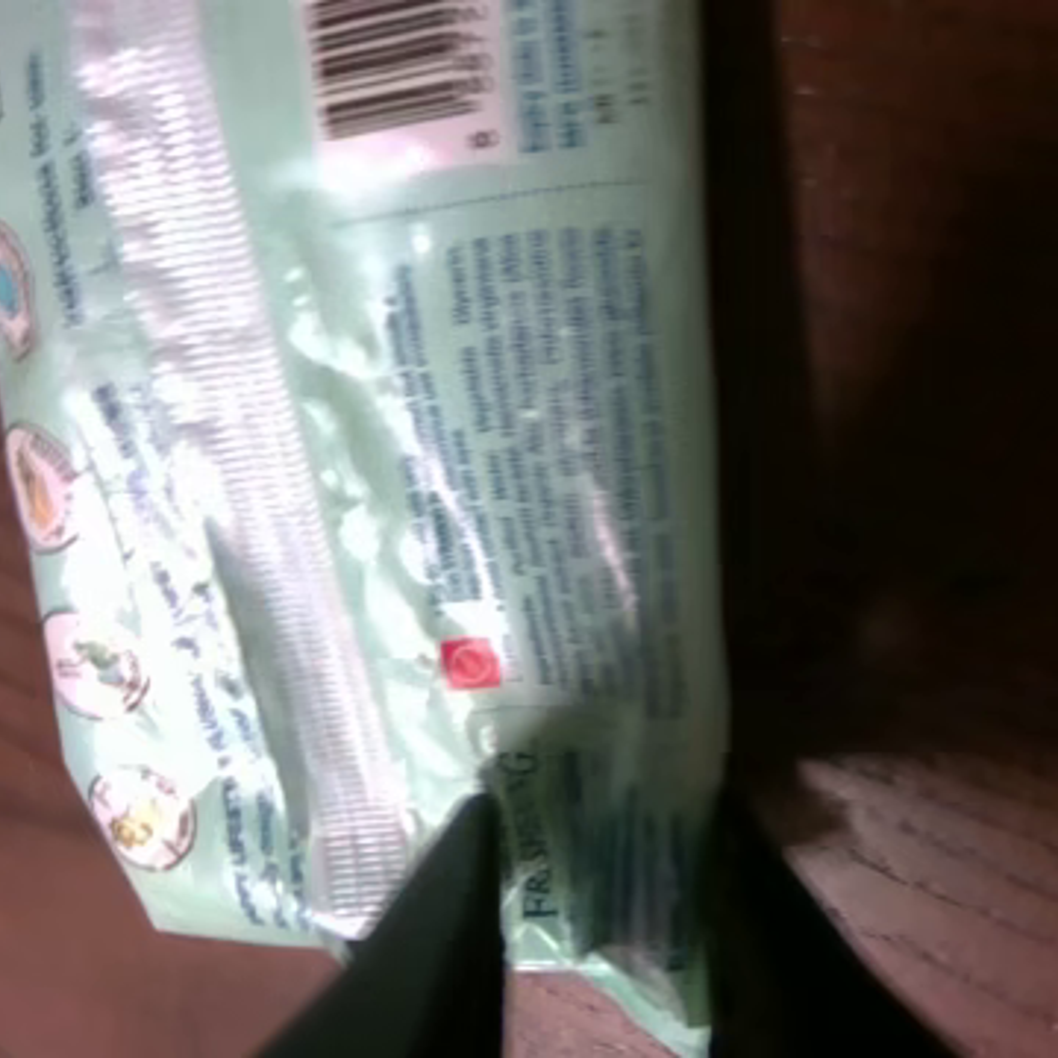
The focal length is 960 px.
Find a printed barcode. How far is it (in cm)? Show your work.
Location: (401, 48)
Edge pixels: (315, 74), (495, 74)
Apparent size = 495 - 315 = 180 px
Real size ≈ 1.4 cm
Distance from the camera = focal length · real size / apparent size = 960 · 1.4 / 180 = 7.5 cm
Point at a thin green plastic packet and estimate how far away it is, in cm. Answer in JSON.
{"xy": [330, 218], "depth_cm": 7.6}
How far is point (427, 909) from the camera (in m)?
0.072
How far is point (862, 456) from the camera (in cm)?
9.2
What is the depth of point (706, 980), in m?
0.070
